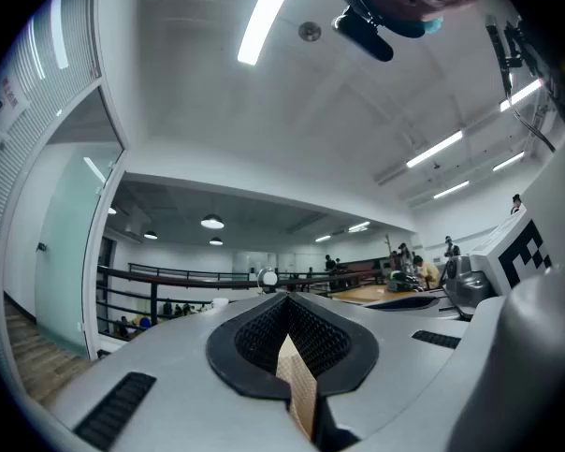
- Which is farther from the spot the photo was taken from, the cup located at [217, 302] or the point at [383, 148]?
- The point at [383, 148]
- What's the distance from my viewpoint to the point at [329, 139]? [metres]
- 2.648 m
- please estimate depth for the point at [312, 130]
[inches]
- 97.1 in
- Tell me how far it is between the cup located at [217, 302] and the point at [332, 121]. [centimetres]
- 318.5 cm
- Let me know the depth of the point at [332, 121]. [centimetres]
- 223.9 cm
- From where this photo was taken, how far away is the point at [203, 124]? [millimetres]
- 1840 mm
